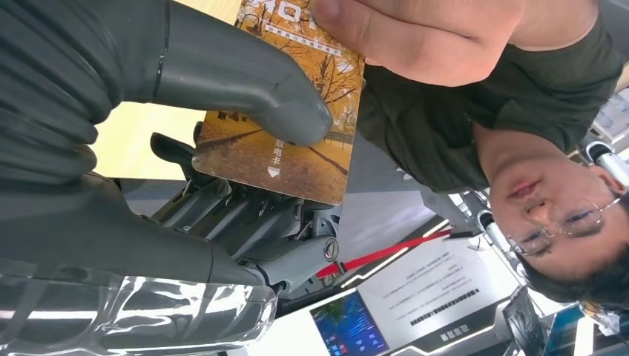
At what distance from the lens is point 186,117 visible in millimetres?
562

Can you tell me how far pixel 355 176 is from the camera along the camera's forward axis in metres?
3.234

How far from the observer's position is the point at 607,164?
1520 mm

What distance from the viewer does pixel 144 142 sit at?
1.861 feet

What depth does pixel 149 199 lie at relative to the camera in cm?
199.9
